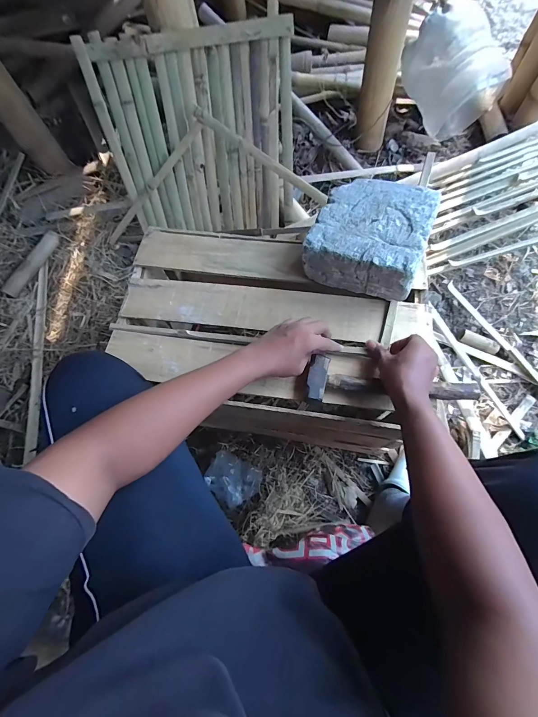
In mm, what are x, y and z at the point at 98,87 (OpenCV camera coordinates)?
(-404, -643, 769)

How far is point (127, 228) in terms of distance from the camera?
1031 mm

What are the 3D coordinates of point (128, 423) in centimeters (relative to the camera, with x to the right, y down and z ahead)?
(-15.8, 7.3, 36.4)

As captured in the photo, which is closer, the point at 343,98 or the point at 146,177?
the point at 146,177

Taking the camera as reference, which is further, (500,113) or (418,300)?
(500,113)

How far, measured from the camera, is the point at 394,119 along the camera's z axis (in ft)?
3.767

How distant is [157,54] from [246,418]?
0.886m

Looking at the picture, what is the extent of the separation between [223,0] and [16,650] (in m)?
1.704

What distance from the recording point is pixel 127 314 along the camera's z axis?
24.86 inches

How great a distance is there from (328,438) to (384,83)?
3.333 feet

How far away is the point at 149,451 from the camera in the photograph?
1.243ft

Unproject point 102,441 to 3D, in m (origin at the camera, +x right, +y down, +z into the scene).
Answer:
(-0.176, 0.088, 0.343)

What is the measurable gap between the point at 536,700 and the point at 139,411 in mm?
391

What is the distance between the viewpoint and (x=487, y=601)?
25.1 centimetres

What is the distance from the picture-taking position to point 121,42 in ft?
2.397

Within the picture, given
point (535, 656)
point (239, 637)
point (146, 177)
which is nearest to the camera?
point (535, 656)

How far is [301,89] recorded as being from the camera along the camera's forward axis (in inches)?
44.00

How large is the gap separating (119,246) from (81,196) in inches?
8.76

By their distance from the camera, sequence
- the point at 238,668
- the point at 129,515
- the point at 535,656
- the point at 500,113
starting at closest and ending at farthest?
1. the point at 535,656
2. the point at 238,668
3. the point at 129,515
4. the point at 500,113

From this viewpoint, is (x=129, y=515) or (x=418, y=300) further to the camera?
(x=418, y=300)

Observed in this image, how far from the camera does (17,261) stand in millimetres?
1046

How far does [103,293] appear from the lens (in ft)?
3.265

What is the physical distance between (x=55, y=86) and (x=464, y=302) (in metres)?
1.576
